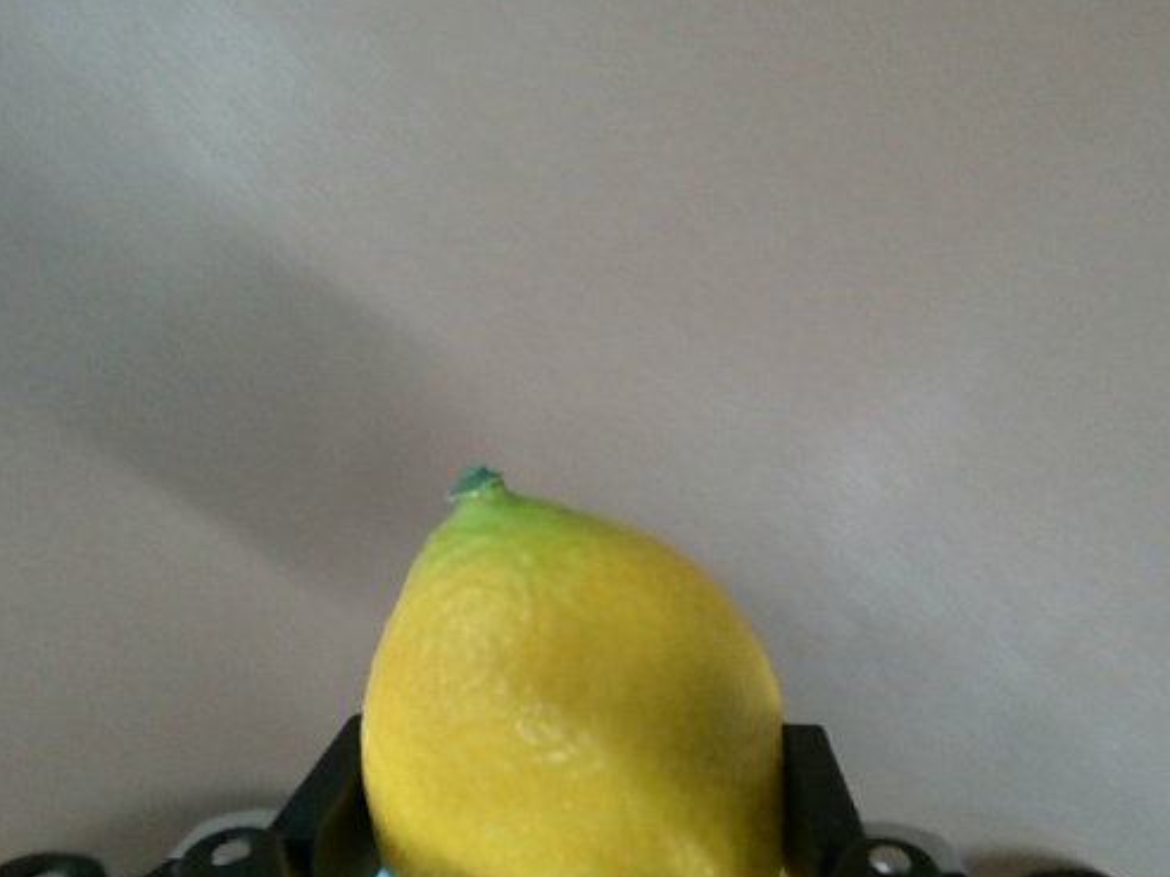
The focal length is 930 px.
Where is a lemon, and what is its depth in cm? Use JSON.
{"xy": [571, 709], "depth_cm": 13.1}
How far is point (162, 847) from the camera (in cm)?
26.8
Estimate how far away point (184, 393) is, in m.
0.25
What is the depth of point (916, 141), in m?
0.28
